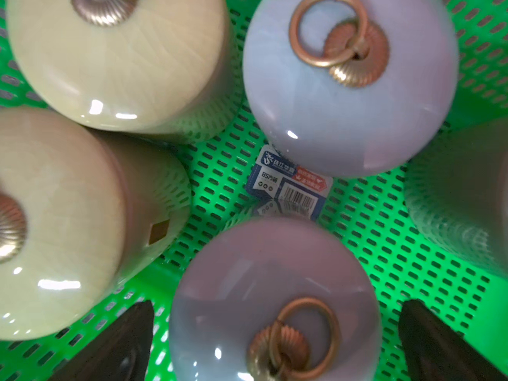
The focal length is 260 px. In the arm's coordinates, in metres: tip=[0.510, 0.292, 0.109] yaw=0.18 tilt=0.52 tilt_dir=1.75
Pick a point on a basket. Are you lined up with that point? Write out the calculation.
Basket: pixel (428, 263)
Spot straight below the gripper: (273, 317)
Offset right in the image ≈ 0.110 m
Offset up in the image ≈ -0.006 m (measured in the arm's xy plane; from this camera angle, the point appears above the landing spot)
Image right, in the arm's axes = (cos(yaw), sin(yaw)) = (cos(0.18), sin(0.18)) = (0.984, 0.179)
Image up, in the arm's axes = (-sin(yaw), cos(yaw)) = (-0.179, 0.984)
Move = offset right × image right + offset up × image up = 0.110 × (0.984, 0.179) + (-0.006) × (-0.179, 0.984) = (0.109, 0.014) m
Goal = tip + move = (0.510, 0.292) + (0.109, 0.014) = (0.619, 0.306) m
Length of the move = √(0.109² + 0.014²) = 0.110 m
Lined up (within 0.02 m)? 0.110 ≥ 0.02, so no
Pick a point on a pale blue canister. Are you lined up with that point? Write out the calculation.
Pale blue canister: pixel (248, 263)
Spot straight below the gripper: (273, 317)
Offset right in the image ≈ -0.009 m
Offset up in the image ≈ 0.020 m
Image right, in the arm's axes = (cos(yaw), sin(yaw)) = (cos(0.18), sin(0.18)) = (0.984, 0.179)
Image up, in the arm's axes = (-sin(yaw), cos(yaw)) = (-0.179, 0.984)
Move = offset right × image right + offset up × image up = -0.009 × (0.984, 0.179) + 0.020 × (-0.179, 0.984) = (-0.012, 0.018) m
Goal = tip + move = (0.510, 0.292) + (-0.012, 0.018) = (0.498, 0.310) m
Length of the move = √((-0.012)² + 0.018²) = 0.022 m
Lined up (within 0.02 m)? 0.022 ≥ 0.02, so no
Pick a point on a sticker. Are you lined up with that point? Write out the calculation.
Sticker: pixel (286, 182)
Spot straight below the gripper: (273, 317)
Offset right in the image ≈ 0.009 m
Offset up in the image ≈ 0.046 m
Image right, in the arm's axes = (cos(yaw), sin(yaw)) = (cos(0.18), sin(0.18)) = (0.984, 0.179)
Image up, in the arm's axes = (-sin(yaw), cos(yaw)) = (-0.179, 0.984)
Move = offset right × image right + offset up × image up = 0.009 × (0.984, 0.179) + 0.046 × (-0.179, 0.984) = (0.001, 0.047) m
Goal = tip + move = (0.510, 0.292) + (0.001, 0.047) = (0.511, 0.339) m
Length of the move = √(0.001² + 0.047²) = 0.047 m
Lined up (within 0.02 m)? 0.047 ≥ 0.02, so no
